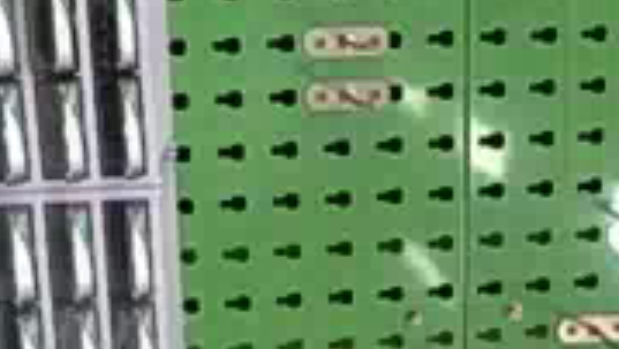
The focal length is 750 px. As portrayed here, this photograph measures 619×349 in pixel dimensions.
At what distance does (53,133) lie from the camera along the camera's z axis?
562mm

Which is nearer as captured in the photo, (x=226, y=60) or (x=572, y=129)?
(x=226, y=60)

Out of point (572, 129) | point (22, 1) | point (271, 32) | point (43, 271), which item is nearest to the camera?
point (22, 1)

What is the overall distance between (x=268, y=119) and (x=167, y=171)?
0.126m

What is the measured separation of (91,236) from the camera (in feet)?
1.864

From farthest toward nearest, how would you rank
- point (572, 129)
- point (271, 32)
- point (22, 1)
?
point (572, 129) → point (271, 32) → point (22, 1)

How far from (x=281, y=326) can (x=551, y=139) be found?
0.333 meters

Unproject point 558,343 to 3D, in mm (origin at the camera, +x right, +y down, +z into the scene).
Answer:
(261, 177, 808)

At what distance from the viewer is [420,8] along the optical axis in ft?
2.335

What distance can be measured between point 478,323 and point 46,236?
45.2 centimetres

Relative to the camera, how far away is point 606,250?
0.788 meters

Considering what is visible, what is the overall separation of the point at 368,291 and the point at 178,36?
0.319 metres

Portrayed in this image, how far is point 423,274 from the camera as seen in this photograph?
776 millimetres

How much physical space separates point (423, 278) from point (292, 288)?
0.441 feet

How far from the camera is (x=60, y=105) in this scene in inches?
22.02

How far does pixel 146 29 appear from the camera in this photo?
0.542 meters

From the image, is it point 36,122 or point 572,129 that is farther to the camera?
point 572,129

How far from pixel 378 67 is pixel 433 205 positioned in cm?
15.1

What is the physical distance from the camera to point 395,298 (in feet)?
2.577

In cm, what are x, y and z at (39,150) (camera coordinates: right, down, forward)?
(-20.1, -1.8, 55.0)

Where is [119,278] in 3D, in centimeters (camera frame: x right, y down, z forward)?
(-14.9, 8.0, 58.9)

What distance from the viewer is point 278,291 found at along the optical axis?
765mm

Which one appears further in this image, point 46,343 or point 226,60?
point 226,60
